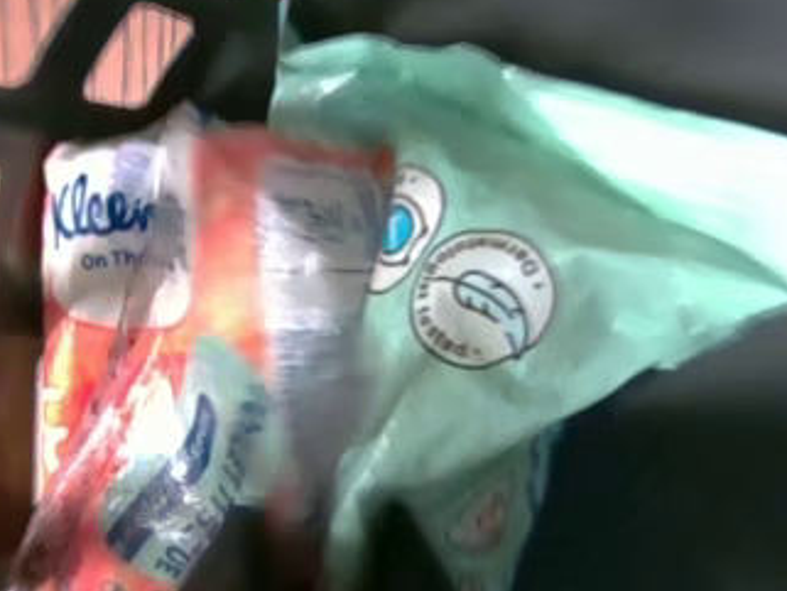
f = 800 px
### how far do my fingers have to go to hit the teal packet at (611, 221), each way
3.7 centimetres to the right, then 3.6 centimetres up, then 1.7 centimetres forward

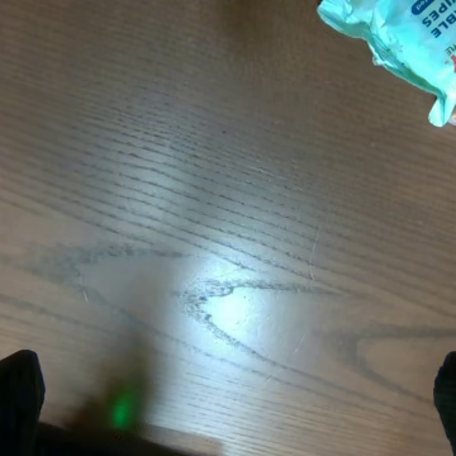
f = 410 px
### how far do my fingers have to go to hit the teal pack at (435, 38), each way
8.3 centimetres to the right, then 6.8 centimetres up, then 11.9 centimetres forward

